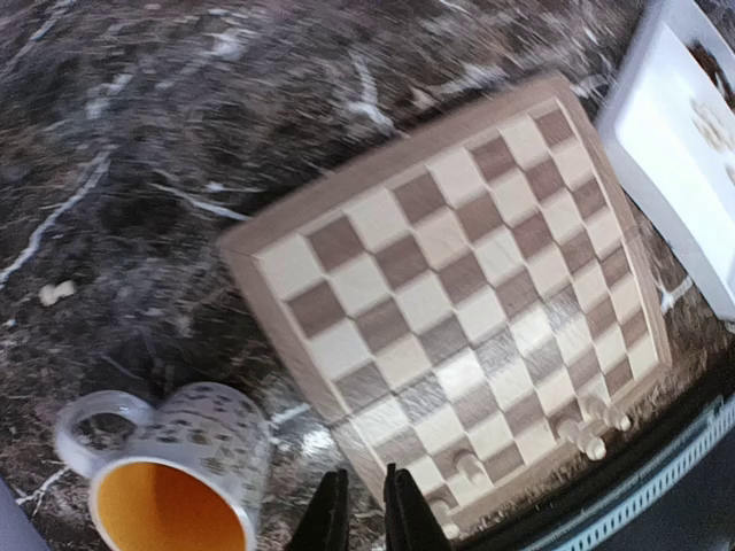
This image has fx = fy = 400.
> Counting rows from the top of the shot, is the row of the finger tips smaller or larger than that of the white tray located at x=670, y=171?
larger
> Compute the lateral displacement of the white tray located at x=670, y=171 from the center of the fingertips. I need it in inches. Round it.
12 to the right
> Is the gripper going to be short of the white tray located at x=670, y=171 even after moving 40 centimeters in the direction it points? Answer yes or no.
no
